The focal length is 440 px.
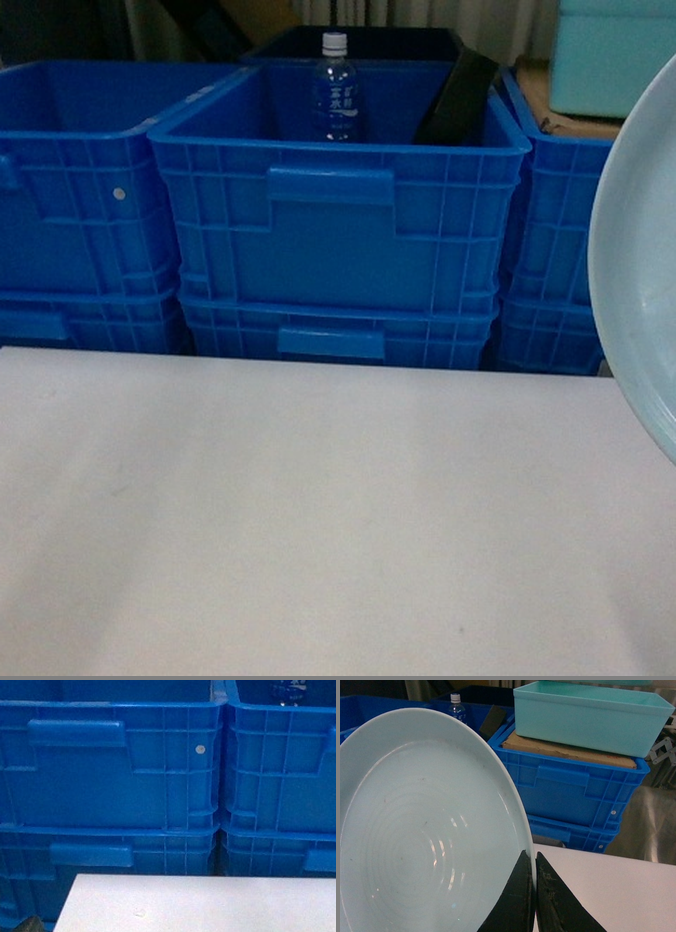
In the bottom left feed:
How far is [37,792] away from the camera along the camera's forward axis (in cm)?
52.2

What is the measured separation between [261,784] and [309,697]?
0.419 meters

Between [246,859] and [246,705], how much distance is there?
0.641 ft

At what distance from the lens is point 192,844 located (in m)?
0.541

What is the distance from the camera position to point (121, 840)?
0.540 metres

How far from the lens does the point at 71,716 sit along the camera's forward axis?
47.1cm

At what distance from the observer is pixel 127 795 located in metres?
0.515

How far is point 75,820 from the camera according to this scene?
1.757ft

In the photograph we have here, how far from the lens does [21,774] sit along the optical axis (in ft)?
1.680

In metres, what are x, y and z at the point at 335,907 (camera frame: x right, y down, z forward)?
(0.191, 0.116, 0.482)

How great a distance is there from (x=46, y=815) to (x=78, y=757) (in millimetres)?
91

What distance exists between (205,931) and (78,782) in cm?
22.1

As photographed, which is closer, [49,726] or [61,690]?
[49,726]

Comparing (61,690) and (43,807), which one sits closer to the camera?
(43,807)

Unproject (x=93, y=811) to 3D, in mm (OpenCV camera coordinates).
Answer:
(-88, 7, 528)

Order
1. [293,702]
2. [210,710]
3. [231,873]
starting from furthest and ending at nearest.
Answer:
1. [293,702]
2. [231,873]
3. [210,710]

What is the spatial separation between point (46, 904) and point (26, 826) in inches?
4.87

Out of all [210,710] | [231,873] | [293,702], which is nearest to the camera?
[210,710]

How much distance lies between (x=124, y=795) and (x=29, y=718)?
0.428 feet

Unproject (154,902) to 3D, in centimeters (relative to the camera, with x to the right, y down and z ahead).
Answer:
(-1.6, 11.1, 49.9)

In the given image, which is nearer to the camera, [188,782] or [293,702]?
[188,782]

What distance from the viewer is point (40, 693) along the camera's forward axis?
756mm

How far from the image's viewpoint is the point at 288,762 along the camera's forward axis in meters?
0.488
